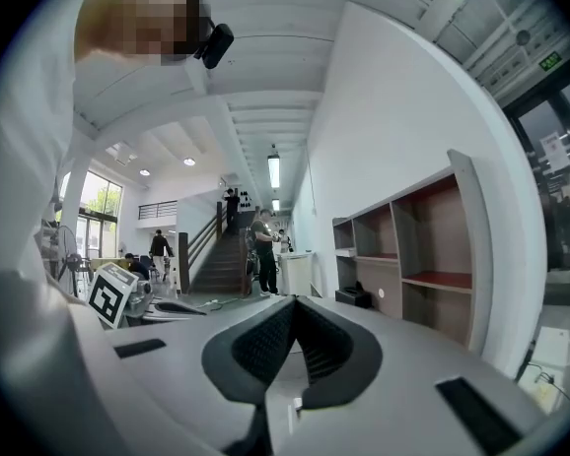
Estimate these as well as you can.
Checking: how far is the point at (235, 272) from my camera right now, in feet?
11.2 feet.
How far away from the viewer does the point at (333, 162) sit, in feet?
4.3 feet.
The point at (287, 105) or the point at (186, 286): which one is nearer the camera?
The point at (287, 105).
